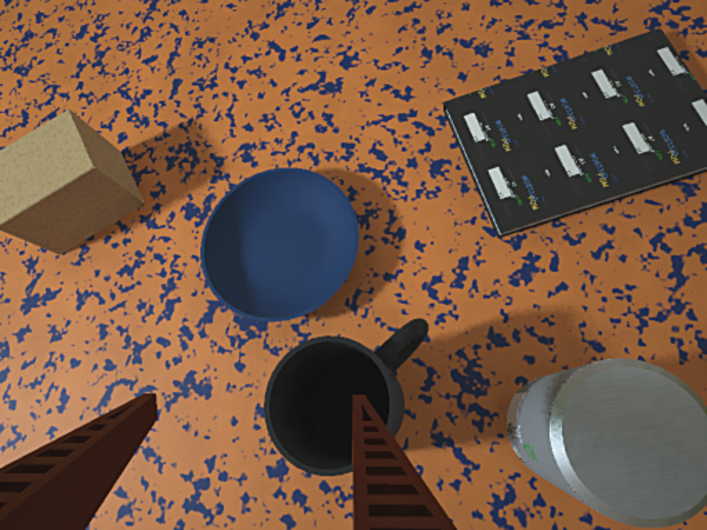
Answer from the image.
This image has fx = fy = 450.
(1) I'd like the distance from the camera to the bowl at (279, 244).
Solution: Seen from the camera, the bowl at (279, 244) lies at a depth of 36.6 centimeters.
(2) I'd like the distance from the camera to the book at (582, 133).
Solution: Seen from the camera, the book at (582, 133) lies at a depth of 34.6 centimeters.
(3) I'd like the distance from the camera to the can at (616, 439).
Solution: Seen from the camera, the can at (616, 439) lies at a depth of 18.5 centimeters.
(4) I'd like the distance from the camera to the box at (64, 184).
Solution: Seen from the camera, the box at (64, 184) lies at a depth of 34.2 centimeters.
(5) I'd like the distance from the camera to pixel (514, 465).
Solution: Seen from the camera, pixel (514, 465) lies at a depth of 29.6 centimeters.
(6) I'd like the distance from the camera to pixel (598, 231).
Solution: Seen from the camera, pixel (598, 231) lies at a depth of 33.3 centimeters.
